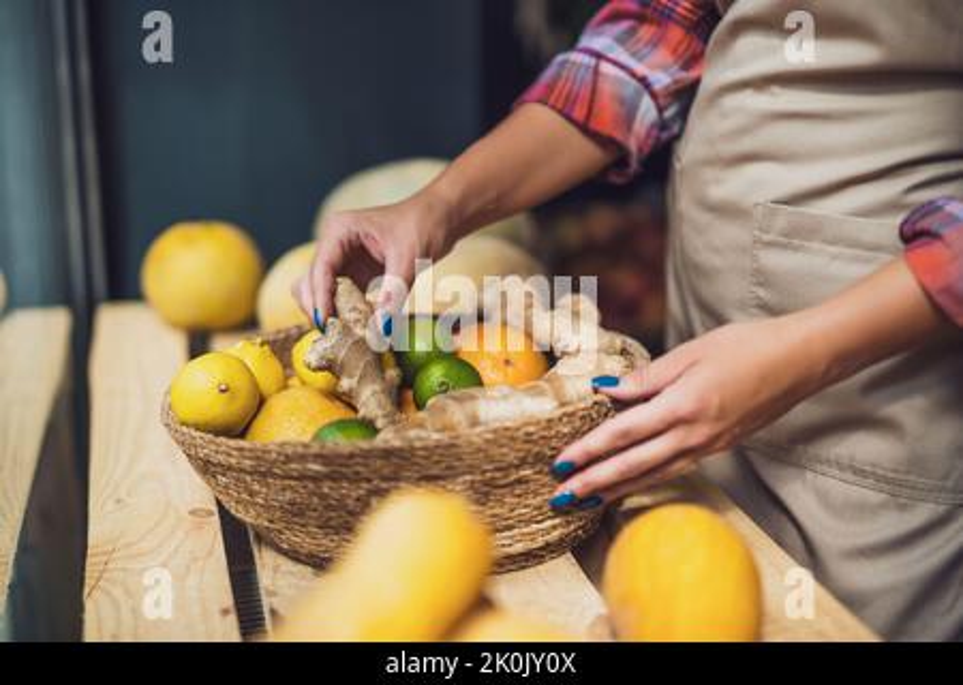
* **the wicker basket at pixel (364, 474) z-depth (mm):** 1156
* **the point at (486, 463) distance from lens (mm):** 1169
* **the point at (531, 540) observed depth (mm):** 1244
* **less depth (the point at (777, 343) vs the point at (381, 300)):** point at (777, 343)
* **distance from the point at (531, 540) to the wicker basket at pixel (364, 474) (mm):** 155
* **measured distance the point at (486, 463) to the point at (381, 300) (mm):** 275
